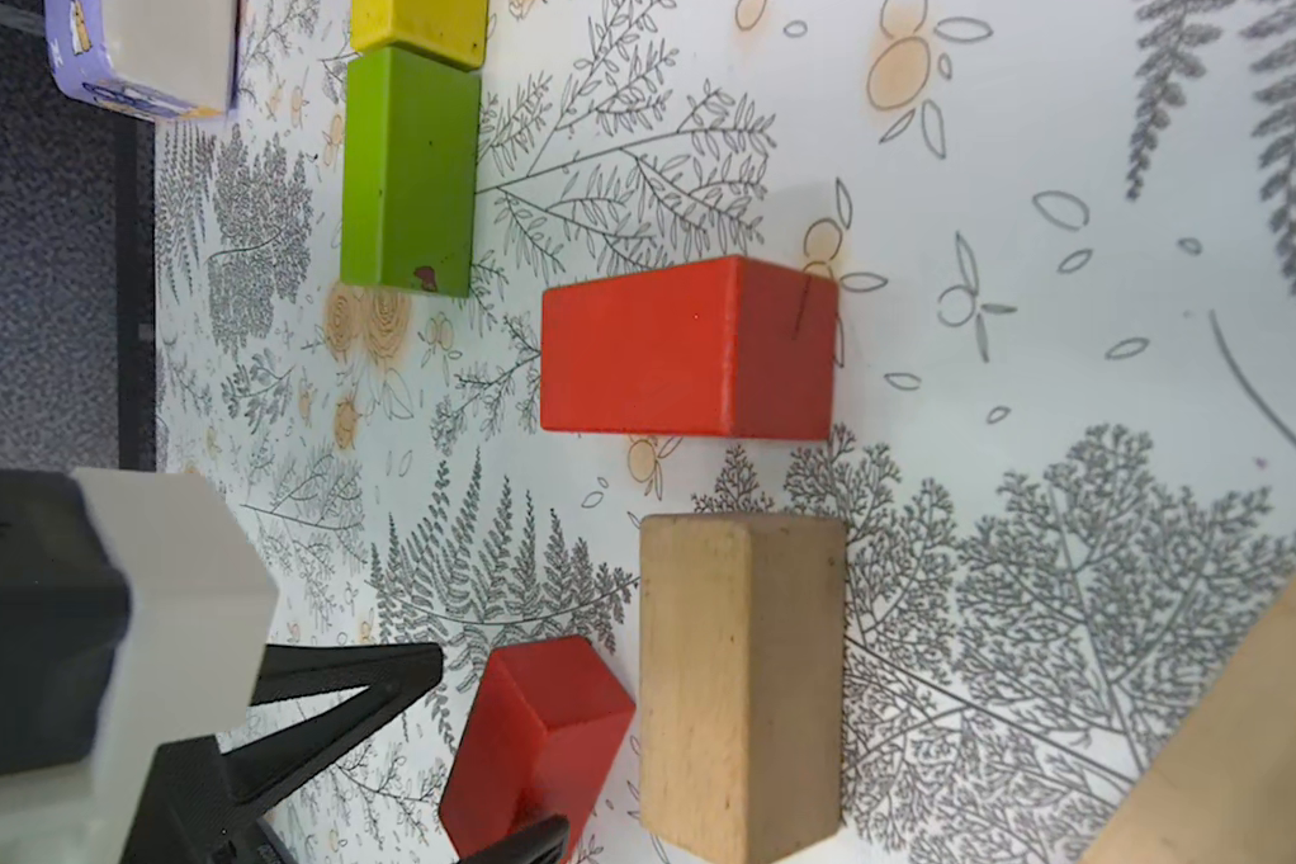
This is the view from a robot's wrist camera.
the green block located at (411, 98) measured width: 38 mm.
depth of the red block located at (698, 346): 153 mm.
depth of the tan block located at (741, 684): 149 mm.
